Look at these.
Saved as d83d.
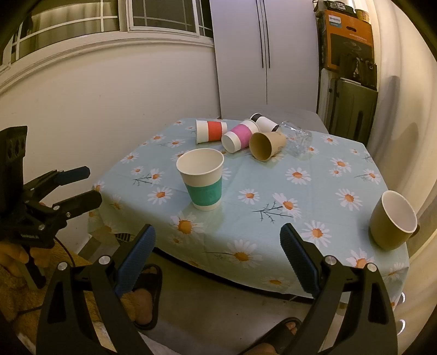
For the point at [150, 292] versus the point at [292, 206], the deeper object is the point at [150, 292].
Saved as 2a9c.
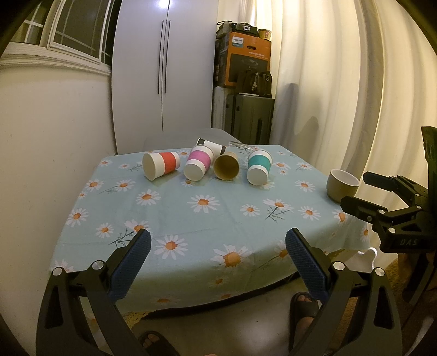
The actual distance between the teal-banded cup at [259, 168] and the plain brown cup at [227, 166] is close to 3.5 in.
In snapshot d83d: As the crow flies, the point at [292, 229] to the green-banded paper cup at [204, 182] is 6.4 in.
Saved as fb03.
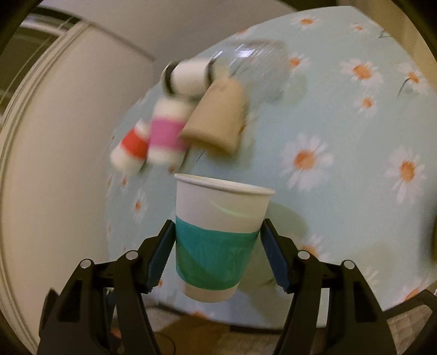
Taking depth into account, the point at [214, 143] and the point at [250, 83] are 4.7 in apart.
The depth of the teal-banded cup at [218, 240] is 3.6 in.
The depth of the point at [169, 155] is 8.7 in.
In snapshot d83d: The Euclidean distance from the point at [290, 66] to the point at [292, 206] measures 58.5 in.
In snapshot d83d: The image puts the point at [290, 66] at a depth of 45.1 in.
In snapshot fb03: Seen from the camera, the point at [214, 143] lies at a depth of 6.6 in.
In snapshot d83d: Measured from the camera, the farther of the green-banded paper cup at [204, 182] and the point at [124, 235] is the point at [124, 235].
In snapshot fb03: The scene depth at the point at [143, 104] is 14.8 in.
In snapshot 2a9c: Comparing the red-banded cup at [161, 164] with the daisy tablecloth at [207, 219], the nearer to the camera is the daisy tablecloth.
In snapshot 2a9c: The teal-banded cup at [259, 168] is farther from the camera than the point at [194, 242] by 5.7 in.
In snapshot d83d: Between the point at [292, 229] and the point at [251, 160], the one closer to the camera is the point at [292, 229].
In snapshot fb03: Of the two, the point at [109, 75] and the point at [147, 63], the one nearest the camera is the point at [109, 75].
